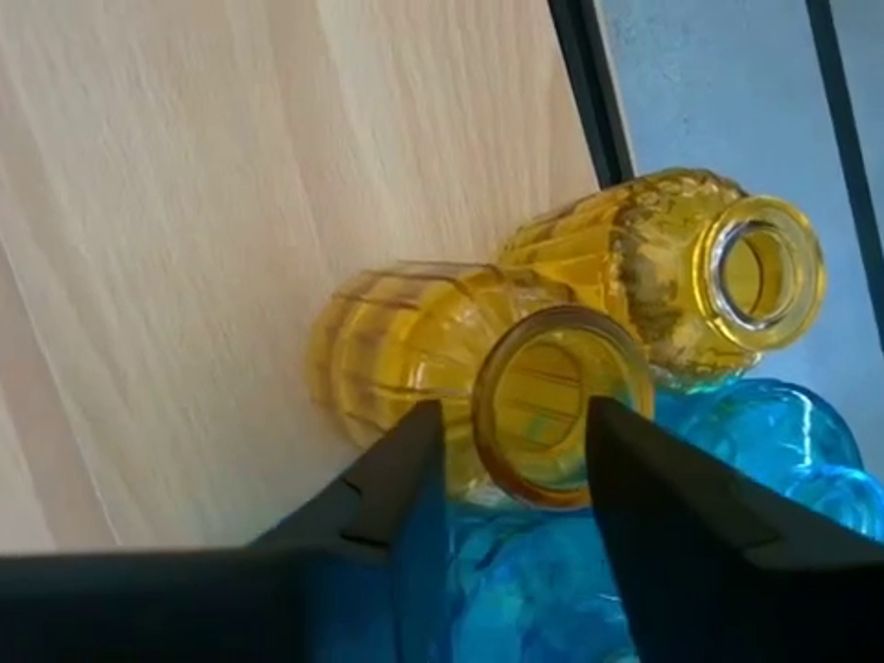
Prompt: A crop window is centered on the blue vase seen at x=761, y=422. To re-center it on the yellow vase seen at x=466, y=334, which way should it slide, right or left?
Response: left

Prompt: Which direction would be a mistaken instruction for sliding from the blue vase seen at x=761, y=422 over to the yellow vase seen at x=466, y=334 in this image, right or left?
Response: right

